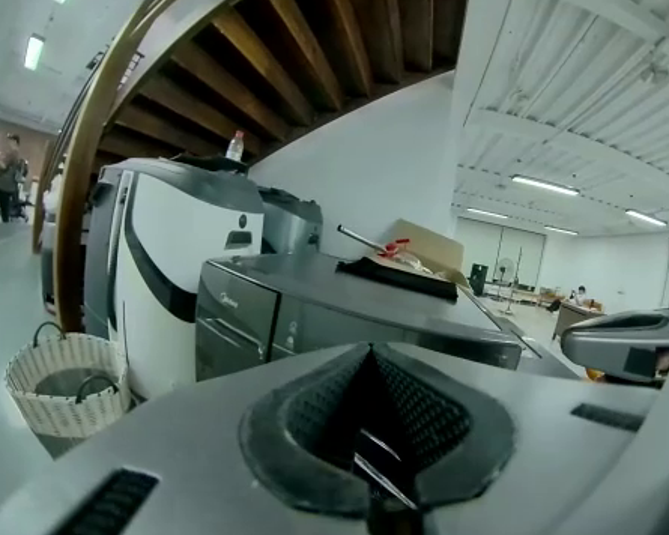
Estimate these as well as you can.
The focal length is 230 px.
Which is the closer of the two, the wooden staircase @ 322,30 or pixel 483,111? the wooden staircase @ 322,30
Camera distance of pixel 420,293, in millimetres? around 536 mm
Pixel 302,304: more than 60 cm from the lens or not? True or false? false
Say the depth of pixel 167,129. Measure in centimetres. around 122.0 cm
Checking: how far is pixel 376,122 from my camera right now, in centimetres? around 157.3 cm
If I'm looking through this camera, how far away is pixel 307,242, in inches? around 57.8 in
